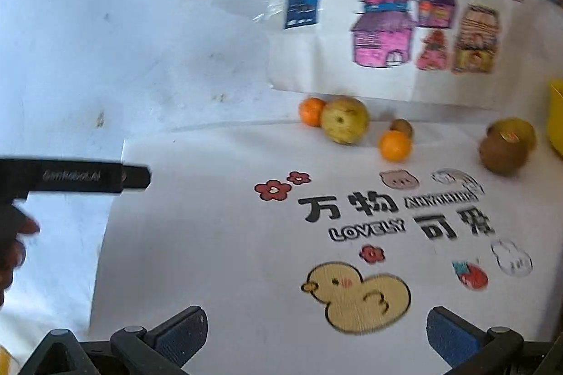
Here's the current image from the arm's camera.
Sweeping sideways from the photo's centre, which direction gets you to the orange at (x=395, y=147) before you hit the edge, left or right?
Right
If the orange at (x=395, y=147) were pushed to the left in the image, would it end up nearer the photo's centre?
Yes
